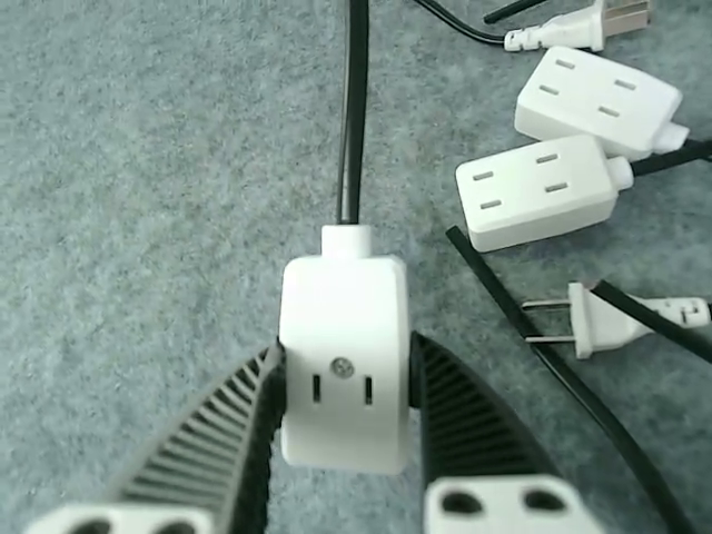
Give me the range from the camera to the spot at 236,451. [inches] around 3.4 in
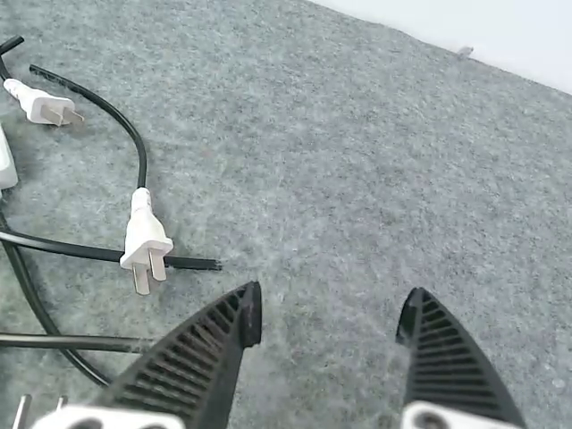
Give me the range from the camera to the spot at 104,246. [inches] around 7.7 in
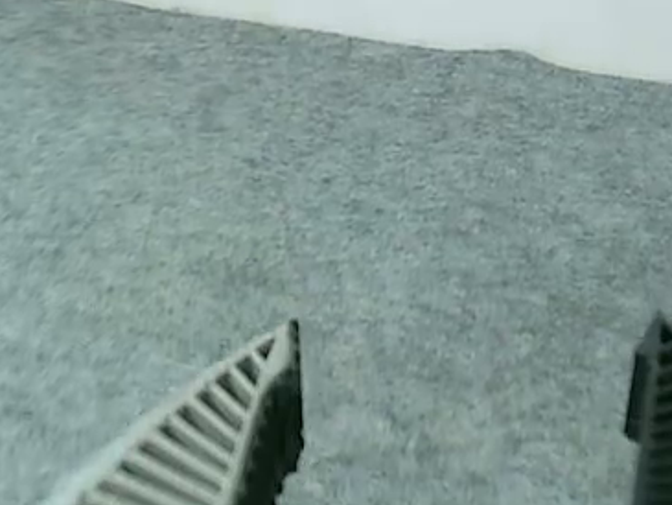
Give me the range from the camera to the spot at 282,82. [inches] around 16.4 in
